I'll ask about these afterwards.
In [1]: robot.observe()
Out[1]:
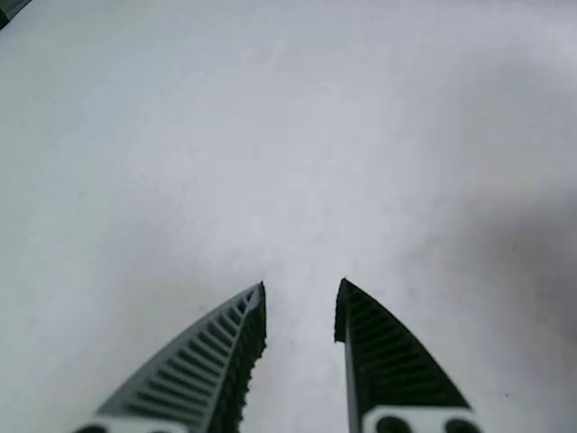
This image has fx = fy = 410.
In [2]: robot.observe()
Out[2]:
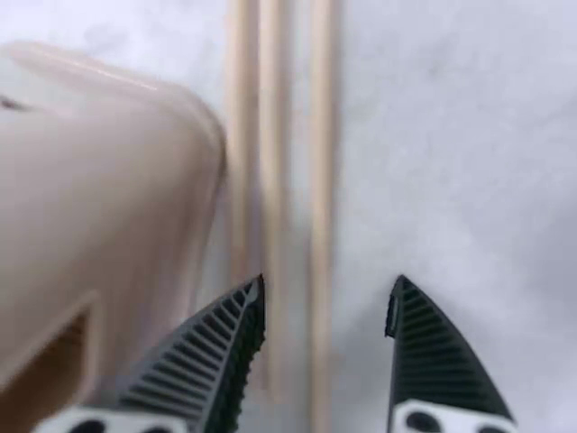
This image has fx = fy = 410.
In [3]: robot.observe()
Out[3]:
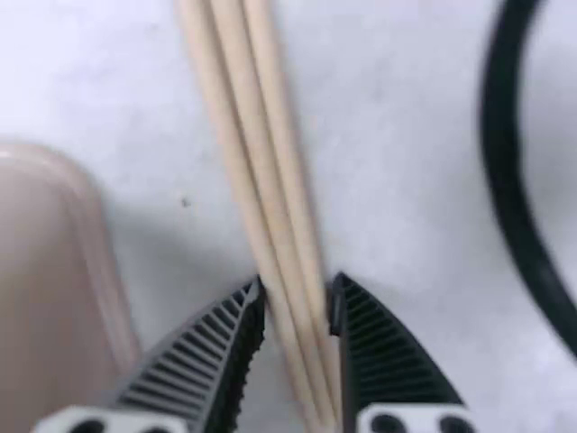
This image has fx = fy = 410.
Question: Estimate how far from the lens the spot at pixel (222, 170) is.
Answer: 5.1 in

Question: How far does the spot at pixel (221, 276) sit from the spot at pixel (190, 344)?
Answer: 1.9 in

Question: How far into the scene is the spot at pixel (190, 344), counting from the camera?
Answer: 4.0 in

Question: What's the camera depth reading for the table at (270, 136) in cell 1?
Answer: 9.7 in

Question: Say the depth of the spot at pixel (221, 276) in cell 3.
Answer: 5.8 in

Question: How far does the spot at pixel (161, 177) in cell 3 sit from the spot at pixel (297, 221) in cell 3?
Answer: 1.8 in

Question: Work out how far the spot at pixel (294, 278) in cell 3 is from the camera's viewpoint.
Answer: 5.5 in

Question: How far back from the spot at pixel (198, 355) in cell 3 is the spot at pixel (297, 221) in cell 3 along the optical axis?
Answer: 1.4 in

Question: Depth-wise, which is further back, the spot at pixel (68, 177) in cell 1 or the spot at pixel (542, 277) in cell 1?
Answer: the spot at pixel (68, 177) in cell 1

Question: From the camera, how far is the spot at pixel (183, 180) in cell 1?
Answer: 9.4 in

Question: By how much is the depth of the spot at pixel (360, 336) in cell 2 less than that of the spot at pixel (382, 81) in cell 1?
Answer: 4.9 in

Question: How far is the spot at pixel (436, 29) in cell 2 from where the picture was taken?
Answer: 3.8 in

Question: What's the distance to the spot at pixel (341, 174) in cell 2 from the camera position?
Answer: 4.5 in

